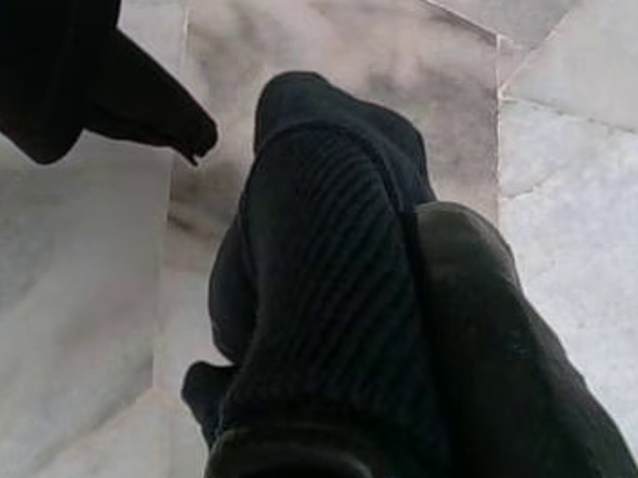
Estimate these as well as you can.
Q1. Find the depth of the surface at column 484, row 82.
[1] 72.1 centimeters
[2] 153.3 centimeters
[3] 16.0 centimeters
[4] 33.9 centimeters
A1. 1

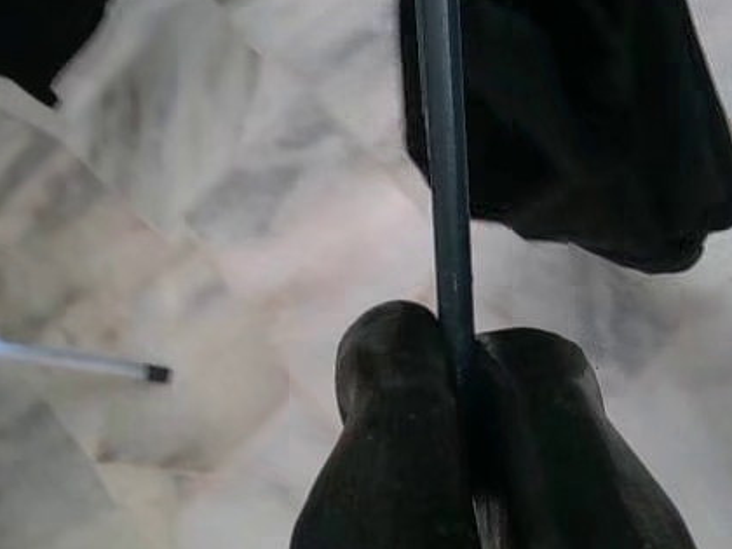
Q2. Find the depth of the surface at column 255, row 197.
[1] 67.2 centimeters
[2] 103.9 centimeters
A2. 2

